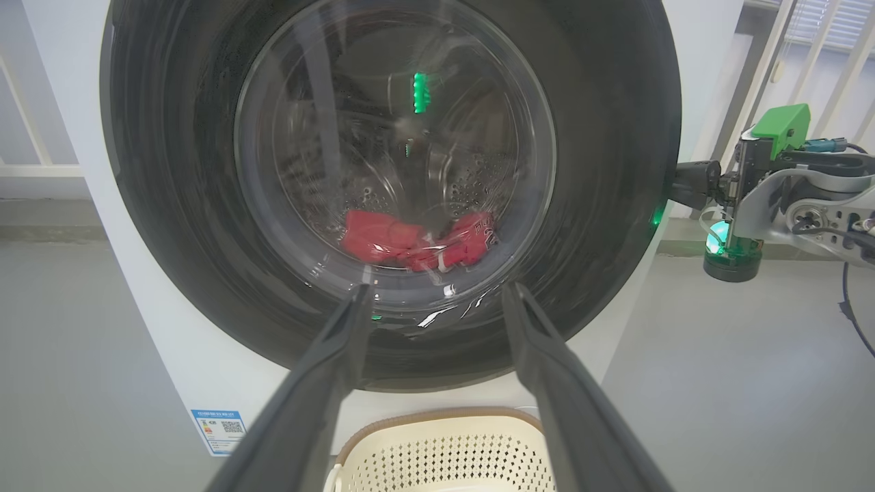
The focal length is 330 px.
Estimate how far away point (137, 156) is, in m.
0.262
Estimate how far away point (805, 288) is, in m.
1.148
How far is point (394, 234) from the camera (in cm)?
44.6
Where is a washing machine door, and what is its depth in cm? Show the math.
Position in the image: (601, 204)
Edge pixels: (122, 196), (662, 196)
Size in pixels = 662 − 122 = 540 px
Physical size ≈ 47.6 cm
Distance = focal length × physical size ÷ size in pixels = 330 × 47.6 ÷ 540 = 29.1 cm
